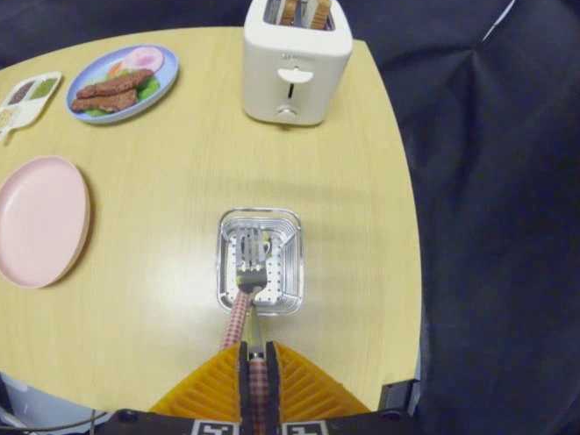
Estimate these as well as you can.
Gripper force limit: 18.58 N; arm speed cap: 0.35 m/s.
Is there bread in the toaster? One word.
Yes

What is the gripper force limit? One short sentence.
The gripper force limit is 18.58 N.

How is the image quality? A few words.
Bright but slightly blurry.

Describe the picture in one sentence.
A gripper holds a fork with a checkered handle over a small metal basket on a light wooden table, with a pink plate, a white toaster and a plate of food nearby.

I'd like the distance from the camera to the white toaster at 296,65. Answer in cm. Just the number.
27.3

